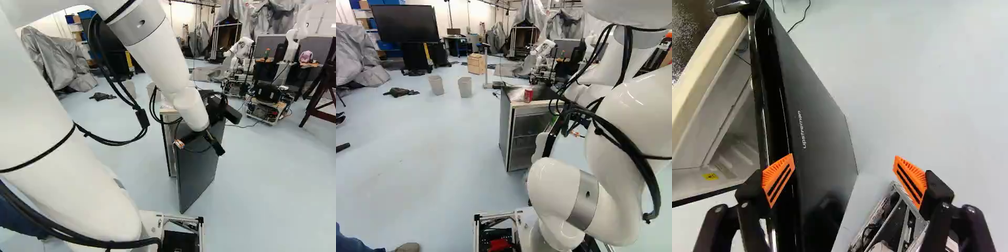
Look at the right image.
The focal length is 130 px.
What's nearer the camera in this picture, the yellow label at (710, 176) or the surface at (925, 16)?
The yellow label at (710, 176)
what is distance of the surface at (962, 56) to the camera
90.9 cm
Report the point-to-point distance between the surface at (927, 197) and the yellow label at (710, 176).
53.3 cm
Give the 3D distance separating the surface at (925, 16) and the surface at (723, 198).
227.5 cm
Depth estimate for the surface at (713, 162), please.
40.9 cm
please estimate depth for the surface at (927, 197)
11.1 cm
